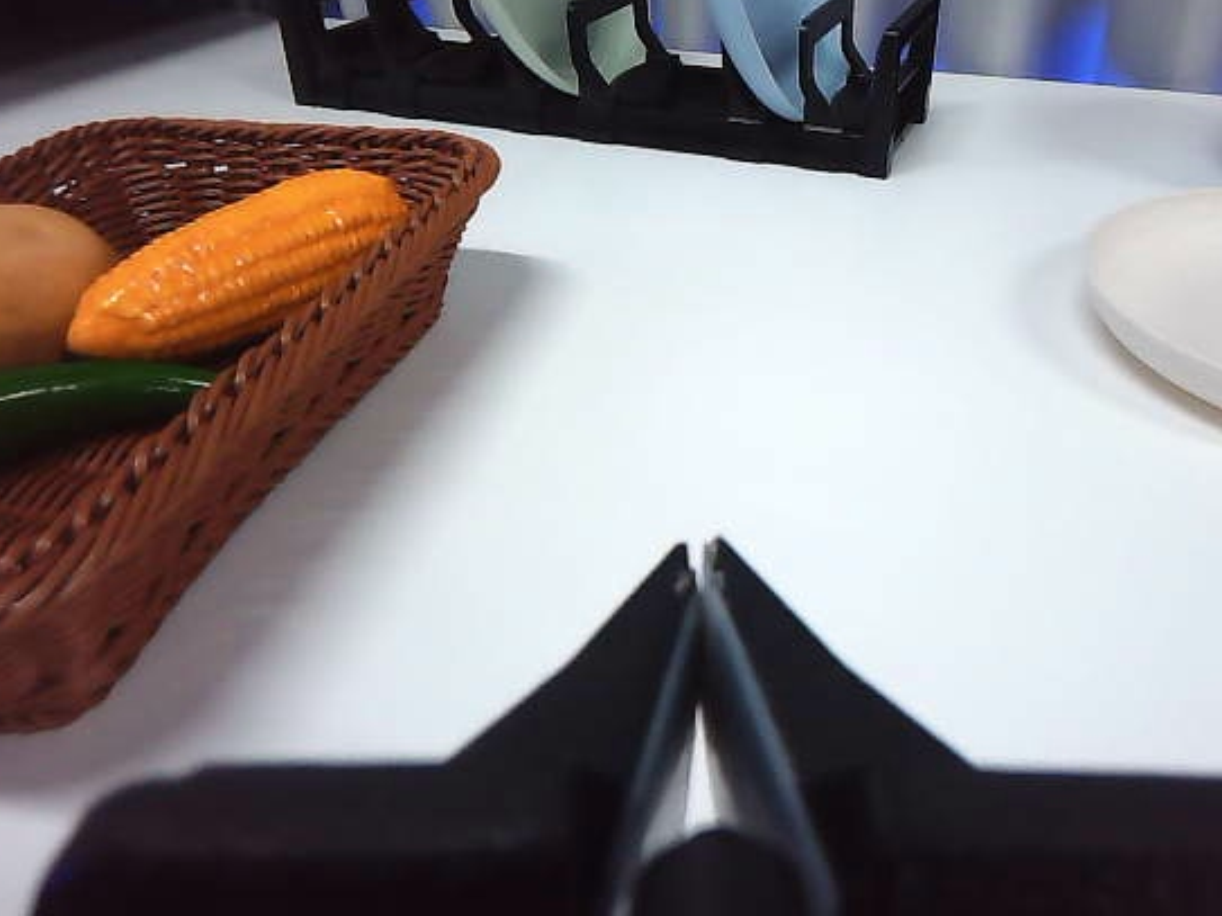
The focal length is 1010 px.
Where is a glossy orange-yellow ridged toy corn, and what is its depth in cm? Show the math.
Position in the image: (239, 259)
Edge pixels: (67, 345), (406, 200)
Size in the image = sqrt((406 - 67)^2 + (345 - 200)^2) = 369 px
True size: about 12.6 cm
Depth = focal length * true size / size in the image = 1010 * 12.6 / 369 = 34.5 cm
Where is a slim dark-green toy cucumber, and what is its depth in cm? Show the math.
Position in the image: (66, 399)
Edge pixels: (70, 361), (92, 434)
Size in the image = sqrt((92 - 70)^2 + (434 - 361)^2) = 76 px
True size: about 2.3 cm
Depth = focal length * true size / size in the image = 1010 * 2.3 / 76 = 30.6 cm
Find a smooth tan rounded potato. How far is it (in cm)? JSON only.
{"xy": [19, 284], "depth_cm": 30.4}
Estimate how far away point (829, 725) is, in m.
0.085
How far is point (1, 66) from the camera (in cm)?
74.2
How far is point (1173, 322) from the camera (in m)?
0.397
